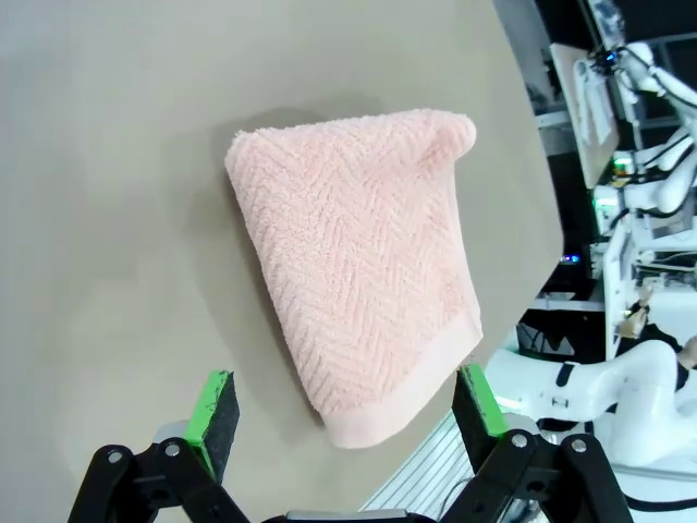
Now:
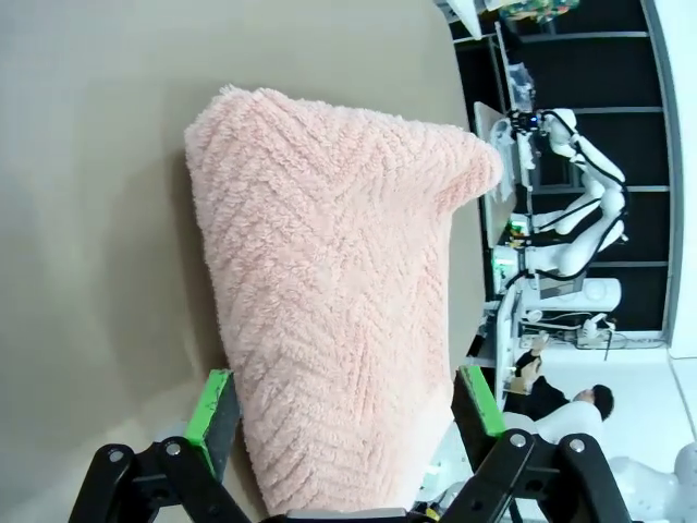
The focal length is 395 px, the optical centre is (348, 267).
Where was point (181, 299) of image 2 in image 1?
[239, 256]
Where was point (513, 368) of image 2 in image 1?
[626, 312]
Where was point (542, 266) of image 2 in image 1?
[642, 204]
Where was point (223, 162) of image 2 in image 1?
[242, 178]
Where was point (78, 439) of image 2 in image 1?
[179, 340]
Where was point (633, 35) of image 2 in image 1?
out of view
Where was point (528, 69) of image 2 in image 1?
[612, 1]
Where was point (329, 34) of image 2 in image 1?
[336, 46]
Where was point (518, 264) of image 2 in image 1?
[619, 203]
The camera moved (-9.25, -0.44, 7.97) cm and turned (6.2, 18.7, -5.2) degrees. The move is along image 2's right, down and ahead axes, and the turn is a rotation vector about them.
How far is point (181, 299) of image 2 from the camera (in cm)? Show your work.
Match in image 1: (239, 256)
Lens distortion: too large to triangulate
Depth by eye ≈ 16.0 cm
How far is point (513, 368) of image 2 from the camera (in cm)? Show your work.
Match in image 1: (626, 312)
Lens distortion: too large to triangulate
Depth by eye ≈ 215.6 cm
